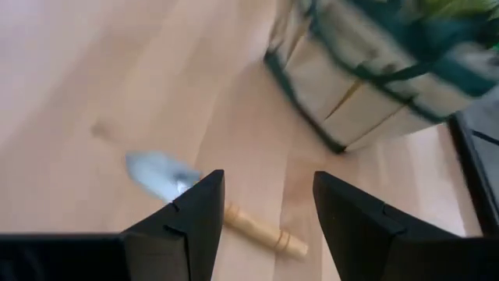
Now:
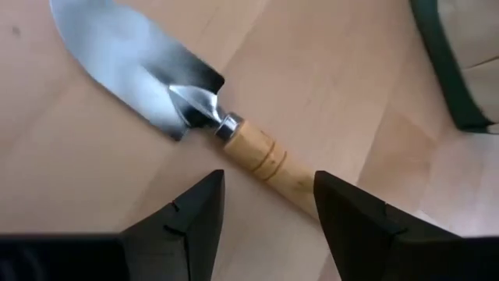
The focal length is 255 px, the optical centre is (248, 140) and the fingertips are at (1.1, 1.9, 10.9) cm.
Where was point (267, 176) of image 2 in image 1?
[231, 221]
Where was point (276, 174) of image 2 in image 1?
[235, 219]
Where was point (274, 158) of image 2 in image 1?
[232, 211]
